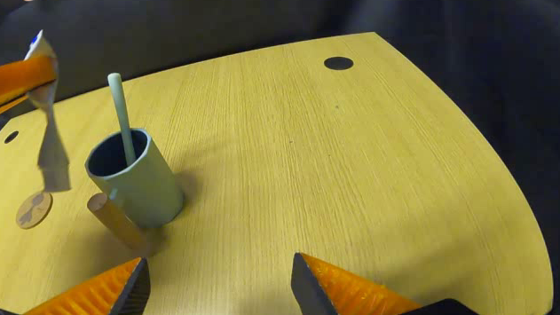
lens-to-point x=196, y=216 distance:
304 mm
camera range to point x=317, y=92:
454 mm
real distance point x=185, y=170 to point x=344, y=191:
203 mm
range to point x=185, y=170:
360 mm
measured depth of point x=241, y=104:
461 mm
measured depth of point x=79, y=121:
514 mm
